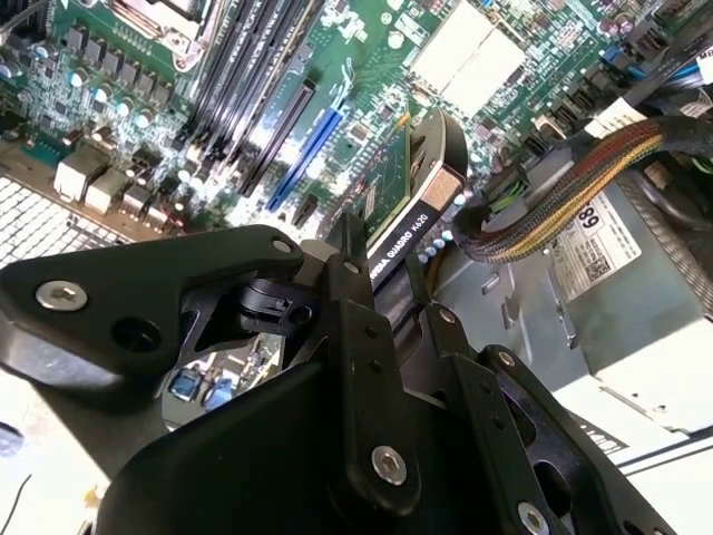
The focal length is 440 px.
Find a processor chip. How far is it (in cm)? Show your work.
Position in the image: (469, 58)
Endpoints: (436, 33), (500, 87)
Size in pixels = sqrt((500 - 436)**2 + (87 - 33)**2) = 84 px
Real size ~ 4.5 cm
Distance = focal length * real size / size in pixels = 440 * 4.5 / 84 = 23.6 cm
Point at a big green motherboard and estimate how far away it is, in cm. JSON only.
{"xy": [174, 116], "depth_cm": 27.6}
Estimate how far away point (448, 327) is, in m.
0.12
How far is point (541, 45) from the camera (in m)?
0.23
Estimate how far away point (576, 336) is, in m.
0.19
